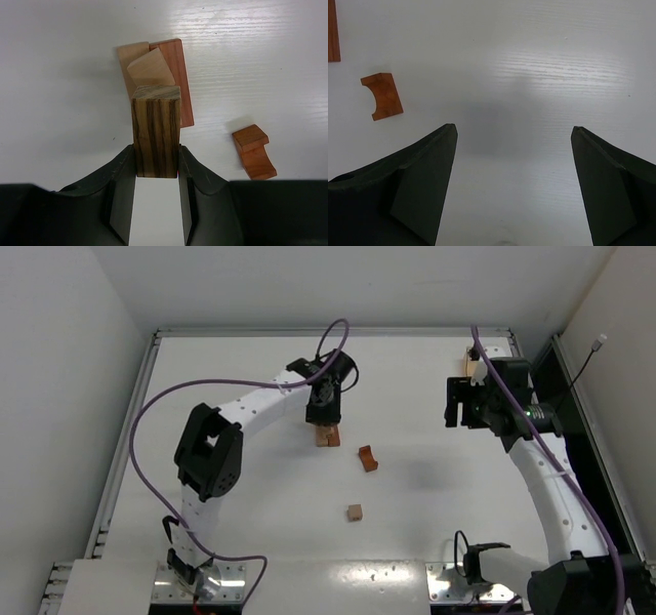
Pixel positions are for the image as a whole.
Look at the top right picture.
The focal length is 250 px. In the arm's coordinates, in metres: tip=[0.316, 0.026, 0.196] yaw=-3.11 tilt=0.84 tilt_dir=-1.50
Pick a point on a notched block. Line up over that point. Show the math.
Notched block: at (382, 96)
Where the gripper would land: (519, 107)
Error right in the picture ≈ -0.192 m
Error up in the picture ≈ 0.017 m
Picture right, in the arm's axes = (cos(yaw), sin(yaw)) = (cos(-3.11), sin(-3.11)) = (-1.000, -0.032)
Picture up, in the arm's axes = (-sin(yaw), cos(yaw)) = (0.032, -1.000)
Move = error right × picture right + error up × picture up = -0.192 × (-1.000, -0.032) + 0.017 × (0.032, -1.000) = (0.193, -0.011) m
Target = tip + move = (0.316, 0.026) + (0.193, -0.011) = (0.509, 0.015) m
Distance to move = √(0.193² + (-0.011)²) = 0.193 m
Already lined up (within 0.02 m)? 0.193 ≥ 0.02, so no
